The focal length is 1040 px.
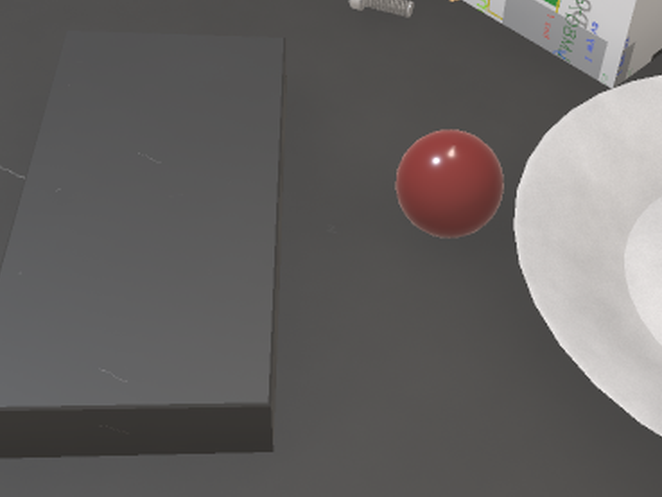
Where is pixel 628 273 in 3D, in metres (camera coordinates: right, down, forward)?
(0.110, 0.009, 0.373)

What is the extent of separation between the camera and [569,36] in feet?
1.490

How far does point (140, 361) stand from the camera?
1.041 ft

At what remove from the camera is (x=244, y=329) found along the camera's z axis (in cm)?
32.6

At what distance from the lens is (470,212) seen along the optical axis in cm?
36.5

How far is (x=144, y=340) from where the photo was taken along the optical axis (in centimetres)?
32.3

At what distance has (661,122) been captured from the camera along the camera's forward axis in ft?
1.356

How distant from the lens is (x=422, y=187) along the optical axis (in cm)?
36.4

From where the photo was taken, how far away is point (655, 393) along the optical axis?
32.3 cm

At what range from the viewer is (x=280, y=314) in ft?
1.193
